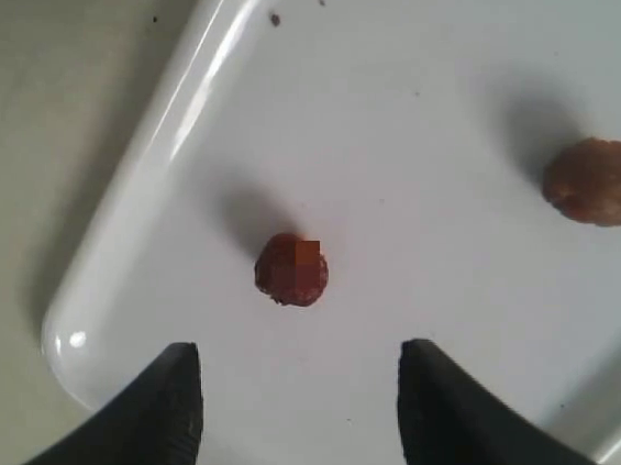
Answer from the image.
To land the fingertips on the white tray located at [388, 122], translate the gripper 29 mm to the right, 45 mm up and 75 mm forward.
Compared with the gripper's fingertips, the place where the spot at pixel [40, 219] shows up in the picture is higher.
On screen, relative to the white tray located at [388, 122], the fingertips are lower.
